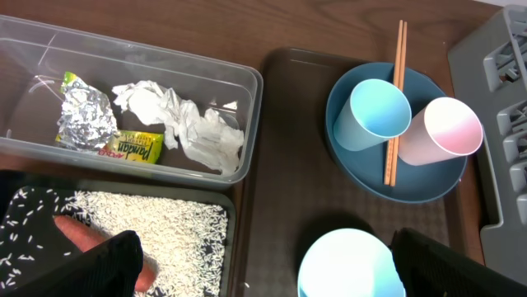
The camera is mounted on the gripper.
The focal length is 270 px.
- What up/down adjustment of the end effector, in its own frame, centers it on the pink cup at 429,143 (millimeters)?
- down by 62 mm
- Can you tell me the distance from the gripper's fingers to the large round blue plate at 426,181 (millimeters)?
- around 348 mm
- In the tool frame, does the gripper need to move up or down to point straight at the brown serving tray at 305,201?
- down
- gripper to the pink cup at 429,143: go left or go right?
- right
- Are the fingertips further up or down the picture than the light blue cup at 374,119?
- down
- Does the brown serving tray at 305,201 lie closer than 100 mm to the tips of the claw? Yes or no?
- no
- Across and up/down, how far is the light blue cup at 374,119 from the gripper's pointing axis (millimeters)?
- right by 148 mm, down by 52 mm
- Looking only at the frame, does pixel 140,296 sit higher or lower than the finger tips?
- lower
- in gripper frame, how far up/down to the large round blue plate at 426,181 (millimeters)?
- down by 127 mm
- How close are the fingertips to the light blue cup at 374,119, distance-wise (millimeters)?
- around 316 mm
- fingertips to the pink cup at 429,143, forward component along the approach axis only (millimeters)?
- around 218 mm
